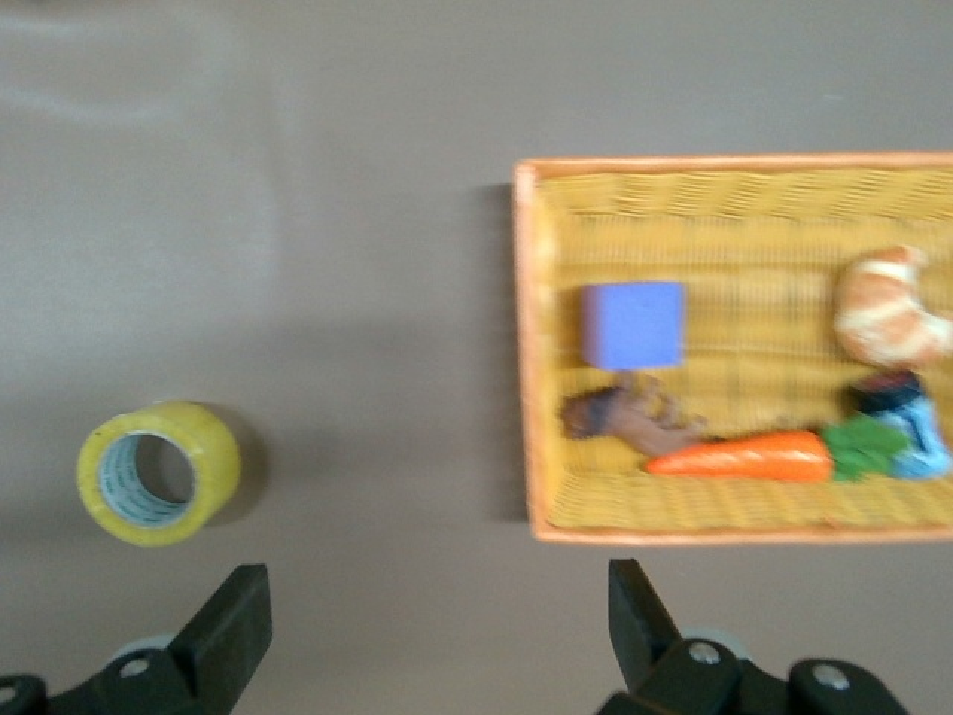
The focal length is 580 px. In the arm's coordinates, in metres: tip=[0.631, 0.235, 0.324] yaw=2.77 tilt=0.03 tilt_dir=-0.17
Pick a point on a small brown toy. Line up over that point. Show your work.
Small brown toy: at (626, 419)
Going straight down, the gripper lands at: (475, 384)
Error right in the picture: about 0.120 m
Error up in the picture: about -0.025 m
Picture right, in the arm's axes = (cos(yaw), sin(yaw)) = (cos(2.77), sin(2.77)) = (-0.932, 0.363)
Picture up, in the arm's axes = (-sin(yaw), cos(yaw)) = (-0.363, -0.932)
Move = error right * picture right + error up * picture up = 0.120 * (-0.932, 0.363) + (-0.025) * (-0.363, -0.932) = (-0.103, 0.067) m
Target = tip + move = (0.631, 0.235) + (-0.103, 0.067) = (0.528, 0.302) m
Distance to move = sqrt((-0.103)^2 + 0.067^2) = 0.123 m
Already lined up (within 0.02 m)? 0.123 >= 0.02, so no
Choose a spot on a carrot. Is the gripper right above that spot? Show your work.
Carrot: at (740, 458)
Going straight down, the gripper lands at: (475, 384)
Error right in the picture: about 0.216 m
Error up in the picture: about -0.059 m
Picture right, in the arm's axes = (cos(yaw), sin(yaw)) = (cos(2.77), sin(2.77)) = (-0.932, 0.363)
Picture up, in the arm's axes = (-sin(yaw), cos(yaw)) = (-0.363, -0.932)
Move = error right * picture right + error up * picture up = 0.216 * (-0.932, 0.363) + (-0.059) * (-0.363, -0.932) = (-0.180, 0.133) m
Target = tip + move = (0.631, 0.235) + (-0.180, 0.133) = (0.451, 0.368) m
Distance to move = sqrt((-0.180)^2 + 0.133^2) = 0.224 m
Lined up (within 0.02 m)? 0.224 >= 0.02, so no
